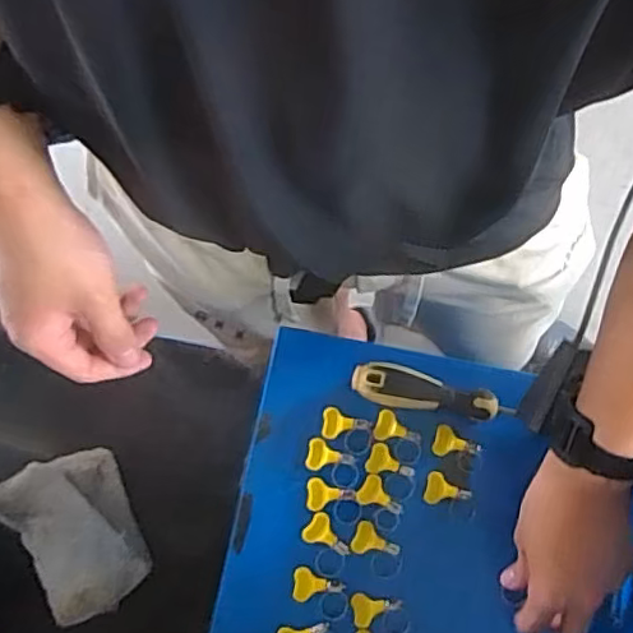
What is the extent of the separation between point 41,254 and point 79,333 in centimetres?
6.8

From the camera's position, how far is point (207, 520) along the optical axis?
92.6cm

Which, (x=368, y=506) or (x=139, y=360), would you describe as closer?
(x=139, y=360)

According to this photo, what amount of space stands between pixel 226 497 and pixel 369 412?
1.389 ft

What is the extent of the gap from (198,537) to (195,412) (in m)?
0.157

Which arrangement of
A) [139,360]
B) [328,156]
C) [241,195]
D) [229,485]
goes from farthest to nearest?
1. [229,485]
2. [139,360]
3. [241,195]
4. [328,156]

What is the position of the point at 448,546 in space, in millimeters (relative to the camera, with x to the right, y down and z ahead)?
(103, 178, 542)

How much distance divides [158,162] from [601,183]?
1.380 feet

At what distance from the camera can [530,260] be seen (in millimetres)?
597

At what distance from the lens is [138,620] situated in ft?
2.939

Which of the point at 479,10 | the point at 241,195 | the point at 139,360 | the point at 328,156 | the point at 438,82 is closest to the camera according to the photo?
the point at 479,10

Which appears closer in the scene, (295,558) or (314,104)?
(314,104)

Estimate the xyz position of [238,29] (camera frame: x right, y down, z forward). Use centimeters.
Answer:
(-2.7, -10.4, 27.5)

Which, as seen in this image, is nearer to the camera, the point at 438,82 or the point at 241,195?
the point at 438,82

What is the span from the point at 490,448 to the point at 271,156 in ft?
1.050

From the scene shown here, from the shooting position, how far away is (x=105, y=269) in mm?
449

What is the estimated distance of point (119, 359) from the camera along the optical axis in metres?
0.489

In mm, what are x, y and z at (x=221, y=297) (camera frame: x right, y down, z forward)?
(-78, -14, 639)

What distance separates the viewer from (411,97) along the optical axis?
0.302 meters

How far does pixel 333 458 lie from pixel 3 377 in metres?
0.569

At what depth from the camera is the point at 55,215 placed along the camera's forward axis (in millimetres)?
433

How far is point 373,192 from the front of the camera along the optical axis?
0.374m

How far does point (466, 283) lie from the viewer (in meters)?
0.599
